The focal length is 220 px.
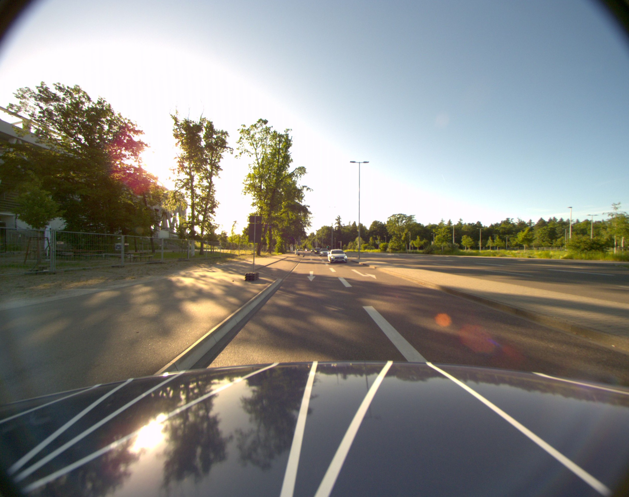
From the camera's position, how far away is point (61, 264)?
50.8 ft

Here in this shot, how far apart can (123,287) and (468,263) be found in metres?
23.1

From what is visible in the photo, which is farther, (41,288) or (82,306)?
(41,288)

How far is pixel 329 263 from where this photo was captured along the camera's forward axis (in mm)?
23107

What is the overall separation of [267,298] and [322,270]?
363 inches

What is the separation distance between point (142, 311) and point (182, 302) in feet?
3.26

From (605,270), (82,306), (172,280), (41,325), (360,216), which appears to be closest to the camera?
(41,325)

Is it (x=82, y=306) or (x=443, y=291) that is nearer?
(x=82, y=306)

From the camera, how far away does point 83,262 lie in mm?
17175

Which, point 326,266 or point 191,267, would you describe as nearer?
point 191,267

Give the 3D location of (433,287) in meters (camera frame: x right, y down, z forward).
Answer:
(4.29, 1.34, 8.08)

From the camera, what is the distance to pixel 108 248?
24.4 meters

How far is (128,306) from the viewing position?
5.81 meters

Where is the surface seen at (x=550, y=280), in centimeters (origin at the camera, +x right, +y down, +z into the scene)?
(1059, 131, 997)

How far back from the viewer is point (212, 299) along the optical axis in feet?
22.3

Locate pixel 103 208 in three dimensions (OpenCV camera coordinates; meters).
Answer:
(-25.62, -5.10, 26.66)

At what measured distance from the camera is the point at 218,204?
32210 millimetres

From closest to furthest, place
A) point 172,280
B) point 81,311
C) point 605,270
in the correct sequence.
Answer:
1. point 81,311
2. point 172,280
3. point 605,270

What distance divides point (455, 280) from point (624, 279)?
7.83m

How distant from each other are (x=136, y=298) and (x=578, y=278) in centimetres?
1789

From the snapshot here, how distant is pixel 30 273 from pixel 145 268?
15.0 ft

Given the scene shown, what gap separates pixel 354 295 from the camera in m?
7.72

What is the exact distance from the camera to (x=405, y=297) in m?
7.27
